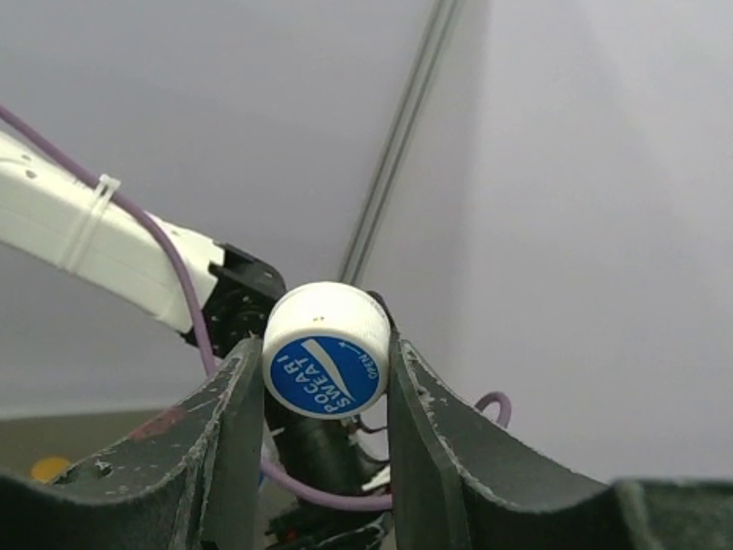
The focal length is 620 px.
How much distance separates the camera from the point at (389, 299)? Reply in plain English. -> About 104.1 centimetres from the camera.
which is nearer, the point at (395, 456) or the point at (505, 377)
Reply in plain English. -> The point at (395, 456) sits closer.
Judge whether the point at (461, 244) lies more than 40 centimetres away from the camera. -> Yes
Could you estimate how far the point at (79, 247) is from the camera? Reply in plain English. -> That's 40.6 centimetres.
